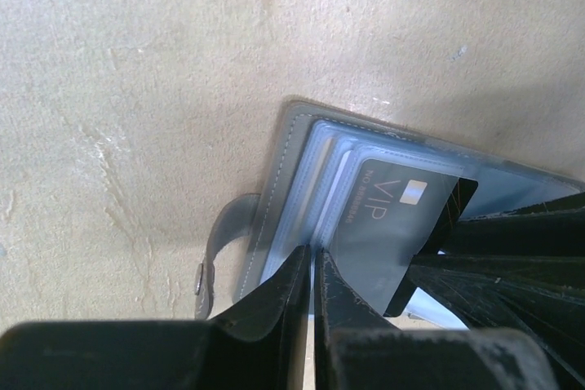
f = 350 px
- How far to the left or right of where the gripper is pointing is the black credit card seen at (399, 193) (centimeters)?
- 3.6 centimeters to the right
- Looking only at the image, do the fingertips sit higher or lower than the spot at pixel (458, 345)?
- higher
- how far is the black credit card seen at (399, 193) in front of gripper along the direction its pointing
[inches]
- 0.6 inches
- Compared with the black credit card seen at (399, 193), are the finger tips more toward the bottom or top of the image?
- bottom
